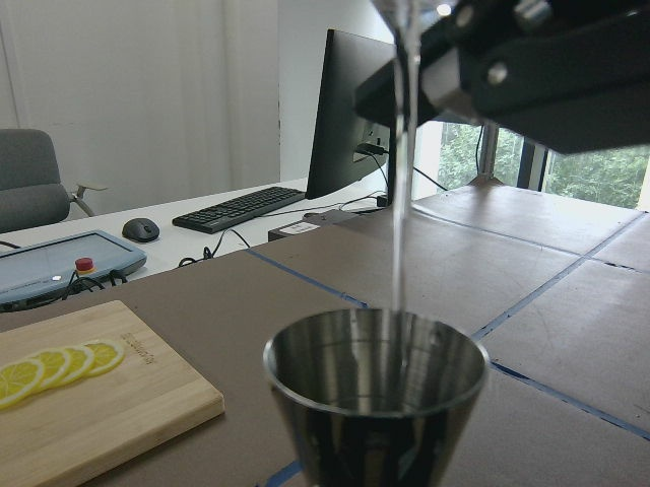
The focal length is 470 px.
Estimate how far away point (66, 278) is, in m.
0.83
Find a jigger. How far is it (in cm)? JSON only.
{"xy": [376, 388], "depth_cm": 20.1}
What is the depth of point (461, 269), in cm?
72.0
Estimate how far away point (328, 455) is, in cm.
14.8
